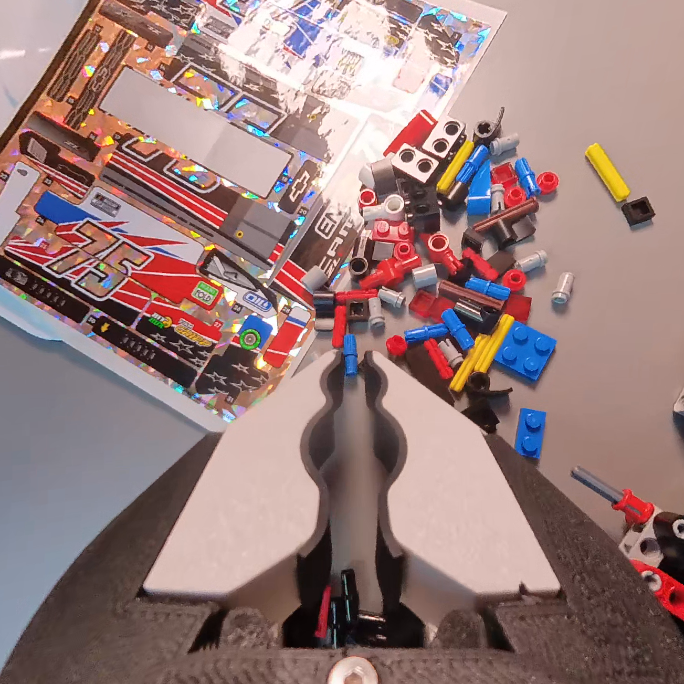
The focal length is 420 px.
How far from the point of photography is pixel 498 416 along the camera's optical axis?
0.475 feet

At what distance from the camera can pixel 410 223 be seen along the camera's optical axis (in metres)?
0.160

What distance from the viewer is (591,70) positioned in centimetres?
17.5

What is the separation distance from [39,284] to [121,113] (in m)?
0.080

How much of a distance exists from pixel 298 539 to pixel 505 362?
0.104 meters

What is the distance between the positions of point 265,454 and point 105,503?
0.363 ft

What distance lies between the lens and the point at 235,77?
196 mm

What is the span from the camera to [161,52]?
0.201 meters

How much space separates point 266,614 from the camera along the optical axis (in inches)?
2.53

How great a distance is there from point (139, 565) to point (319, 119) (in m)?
0.178

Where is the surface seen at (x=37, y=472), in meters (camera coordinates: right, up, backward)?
(-0.122, -0.053, -0.168)

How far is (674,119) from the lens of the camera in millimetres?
163

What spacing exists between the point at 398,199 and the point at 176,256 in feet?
0.299

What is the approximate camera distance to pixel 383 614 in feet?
0.431

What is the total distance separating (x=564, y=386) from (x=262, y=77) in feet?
0.573

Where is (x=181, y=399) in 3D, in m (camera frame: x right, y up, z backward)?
(-0.062, -0.023, -0.164)

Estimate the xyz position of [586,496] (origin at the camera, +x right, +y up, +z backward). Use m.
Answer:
(0.081, -0.052, -0.132)

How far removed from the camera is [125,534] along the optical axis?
70mm
